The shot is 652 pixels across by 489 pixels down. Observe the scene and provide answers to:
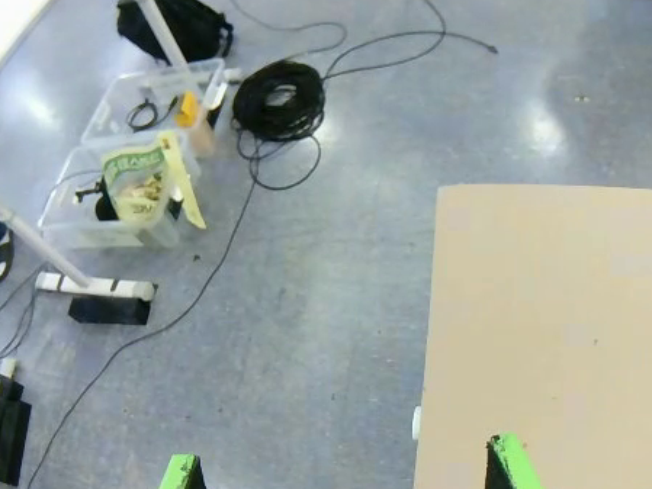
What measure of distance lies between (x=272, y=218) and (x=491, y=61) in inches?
37.89

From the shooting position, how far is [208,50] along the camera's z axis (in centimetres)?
218.5

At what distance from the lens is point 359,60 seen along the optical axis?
1927mm

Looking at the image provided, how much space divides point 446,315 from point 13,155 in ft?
8.594

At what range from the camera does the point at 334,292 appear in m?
1.471

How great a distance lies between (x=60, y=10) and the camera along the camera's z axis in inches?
121.90

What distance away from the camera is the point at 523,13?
6.113ft

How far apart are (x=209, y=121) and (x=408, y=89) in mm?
750

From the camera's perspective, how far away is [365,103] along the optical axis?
70.82 inches

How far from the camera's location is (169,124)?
77.35 inches

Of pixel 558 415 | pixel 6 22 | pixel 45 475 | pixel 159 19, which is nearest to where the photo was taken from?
pixel 558 415

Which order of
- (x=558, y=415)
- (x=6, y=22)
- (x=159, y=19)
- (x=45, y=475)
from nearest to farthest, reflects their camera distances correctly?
(x=558, y=415)
(x=6, y=22)
(x=45, y=475)
(x=159, y=19)

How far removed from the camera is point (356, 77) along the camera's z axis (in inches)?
73.92

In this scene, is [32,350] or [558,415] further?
[32,350]

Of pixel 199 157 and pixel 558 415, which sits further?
pixel 199 157

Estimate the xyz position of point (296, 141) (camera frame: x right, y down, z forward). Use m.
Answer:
(-0.100, -0.356, 1.792)

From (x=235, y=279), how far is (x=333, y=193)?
0.399 metres

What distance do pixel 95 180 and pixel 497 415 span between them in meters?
1.960

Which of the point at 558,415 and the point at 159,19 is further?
the point at 159,19

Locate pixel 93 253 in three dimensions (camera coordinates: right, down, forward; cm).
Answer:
(-84.6, 2.0, 179.7)

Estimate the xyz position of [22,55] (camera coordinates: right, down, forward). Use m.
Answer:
(-1.968, -1.261, 2.897)

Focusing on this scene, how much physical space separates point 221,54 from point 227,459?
1.677 m

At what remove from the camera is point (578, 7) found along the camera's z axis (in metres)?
1.818
